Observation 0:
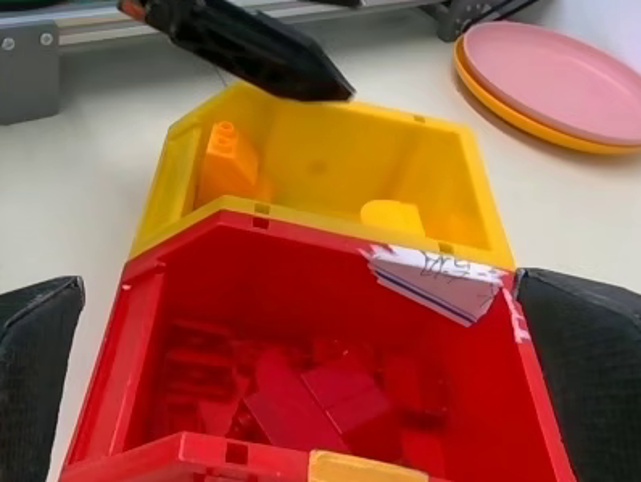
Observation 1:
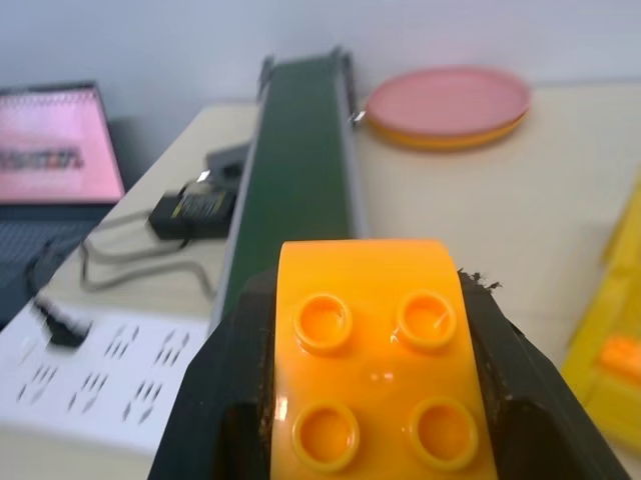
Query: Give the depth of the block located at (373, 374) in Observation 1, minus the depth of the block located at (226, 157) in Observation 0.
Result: -271 millimeters.
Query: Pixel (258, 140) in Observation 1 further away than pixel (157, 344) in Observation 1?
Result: Yes.
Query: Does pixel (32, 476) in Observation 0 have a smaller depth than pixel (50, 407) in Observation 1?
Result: Yes.
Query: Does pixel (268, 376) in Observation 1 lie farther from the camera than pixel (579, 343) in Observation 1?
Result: No.
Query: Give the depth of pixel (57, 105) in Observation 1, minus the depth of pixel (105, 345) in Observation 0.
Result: 530 millimeters.
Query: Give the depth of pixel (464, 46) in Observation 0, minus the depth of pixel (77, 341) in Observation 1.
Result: 304 millimeters.
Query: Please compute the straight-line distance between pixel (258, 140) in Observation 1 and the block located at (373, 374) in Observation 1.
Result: 380 millimeters.
